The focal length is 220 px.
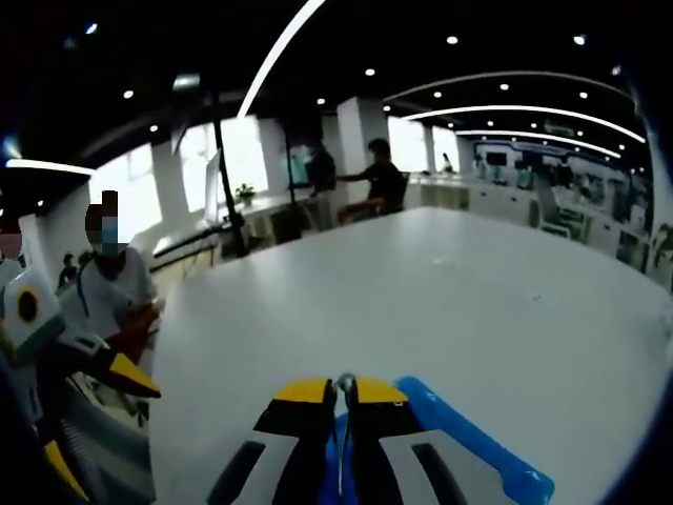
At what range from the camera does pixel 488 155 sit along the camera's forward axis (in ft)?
12.097

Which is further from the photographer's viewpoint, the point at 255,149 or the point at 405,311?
the point at 255,149

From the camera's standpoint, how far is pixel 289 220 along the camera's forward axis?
94.42 inches

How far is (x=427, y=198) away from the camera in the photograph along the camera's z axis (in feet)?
9.597

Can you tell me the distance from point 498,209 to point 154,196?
196.62 inches

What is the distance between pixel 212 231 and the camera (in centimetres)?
63.4

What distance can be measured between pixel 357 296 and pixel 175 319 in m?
0.376

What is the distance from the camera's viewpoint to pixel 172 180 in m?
2.783

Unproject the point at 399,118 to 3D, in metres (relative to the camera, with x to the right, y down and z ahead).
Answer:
(1.326, -3.336, 3.968)

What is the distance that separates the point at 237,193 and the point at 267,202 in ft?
1.767

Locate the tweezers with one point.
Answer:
[345, 382]

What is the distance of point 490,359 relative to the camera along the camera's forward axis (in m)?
0.207

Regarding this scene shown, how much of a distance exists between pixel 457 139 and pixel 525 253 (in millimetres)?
6022

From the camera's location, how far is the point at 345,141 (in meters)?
3.484

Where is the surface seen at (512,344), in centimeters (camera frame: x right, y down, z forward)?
(22.8, 9.9, 21.5)

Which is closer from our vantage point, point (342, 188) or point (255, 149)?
point (255, 149)

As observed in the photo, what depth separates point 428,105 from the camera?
3414 mm

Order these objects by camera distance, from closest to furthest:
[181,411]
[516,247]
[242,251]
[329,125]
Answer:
[181,411], [516,247], [242,251], [329,125]
